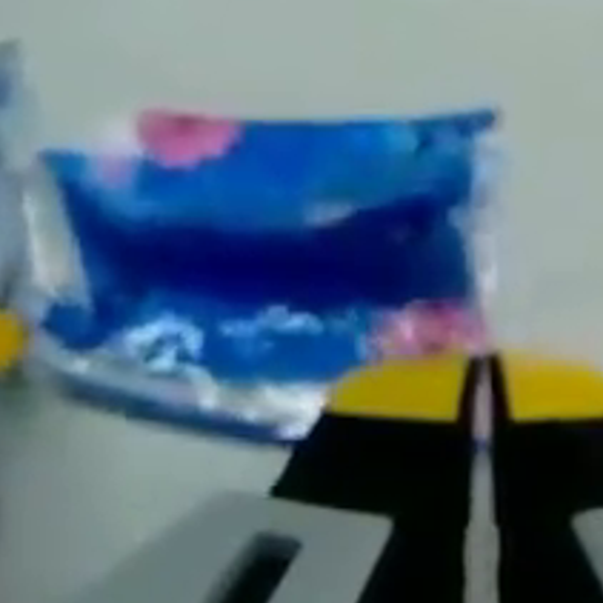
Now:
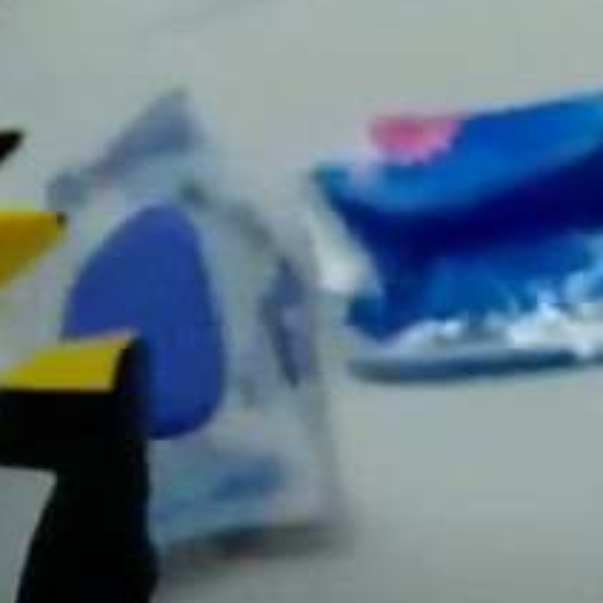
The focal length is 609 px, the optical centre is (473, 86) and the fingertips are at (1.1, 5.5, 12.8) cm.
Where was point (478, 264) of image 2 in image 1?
[195, 298]
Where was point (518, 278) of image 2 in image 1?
[234, 324]
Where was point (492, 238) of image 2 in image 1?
[219, 274]
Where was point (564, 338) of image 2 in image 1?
[256, 406]
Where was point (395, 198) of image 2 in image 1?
[126, 204]
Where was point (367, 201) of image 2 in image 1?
[95, 200]
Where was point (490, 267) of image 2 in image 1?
[206, 304]
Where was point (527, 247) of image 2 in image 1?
[255, 292]
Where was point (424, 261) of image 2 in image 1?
[140, 281]
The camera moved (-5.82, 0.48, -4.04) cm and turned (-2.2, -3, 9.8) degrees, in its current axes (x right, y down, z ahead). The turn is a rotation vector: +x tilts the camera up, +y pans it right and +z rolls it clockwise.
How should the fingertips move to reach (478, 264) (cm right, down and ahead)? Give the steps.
In image 1: (195, 298)
Lens distortion: too large to triangulate
Depth by eye ≈ 18.7 cm
Right of the camera = (x - centre x) × depth / focal length = (478 - 473) × 18.7 / 609 = 0.2 cm
Down from the camera = (y - centre y) × depth / focal length = (264 - 86) × 18.7 / 609 = 5.5 cm
From the fingertips = (right, down, depth) - fingertips = (0.2, 5.5, 18.7) - (1.1, 5.5, 12.8) = (-0.9, 0.0, 5.9) cm
Between the fingers? no
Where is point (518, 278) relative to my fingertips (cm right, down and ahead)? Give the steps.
In image 1: (234, 324)
Lens distortion: too large to triangulate
Depth by eye ≈ 18.2 cm
Right of the camera ≈ 1.4 cm
Down from the camera ≈ 6.0 cm
From the fingertips = (right, down, depth) - fingertips = (1.4, 6.0, 18.2) - (1.1, 5.5, 12.8) = (0.3, 0.5, 5.4) cm
Between the fingers? no
